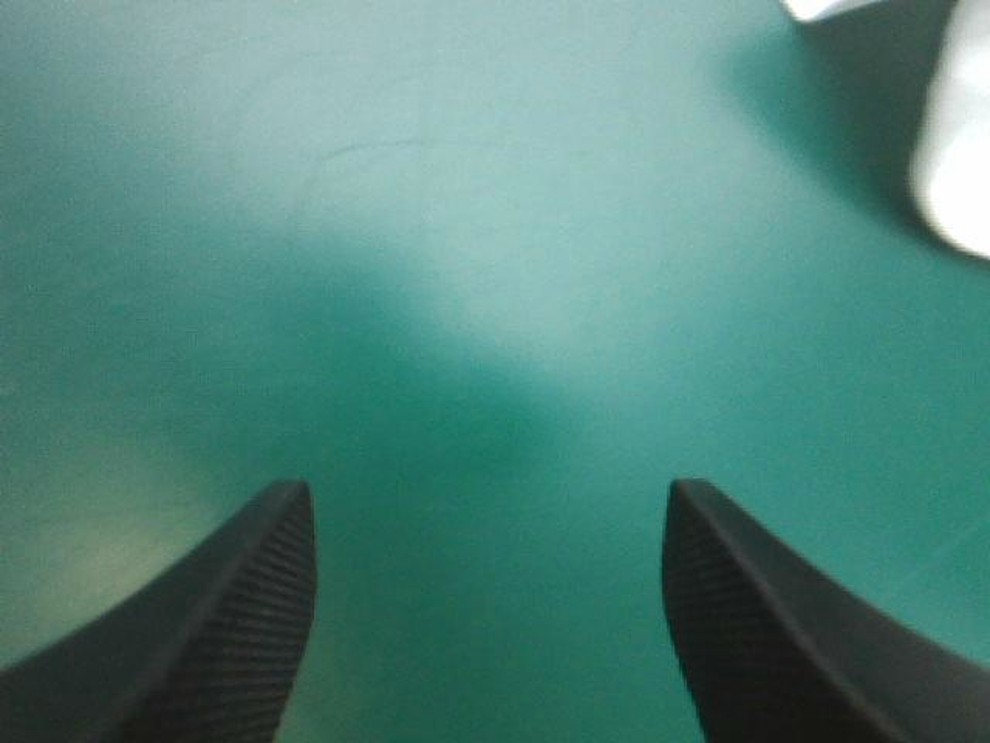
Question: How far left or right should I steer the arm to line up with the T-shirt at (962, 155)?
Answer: Right 11.7 cm.

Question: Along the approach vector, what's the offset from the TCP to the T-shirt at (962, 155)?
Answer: 9.4 cm.

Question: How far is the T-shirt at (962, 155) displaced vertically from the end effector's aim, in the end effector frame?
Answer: Up 4.5 cm.

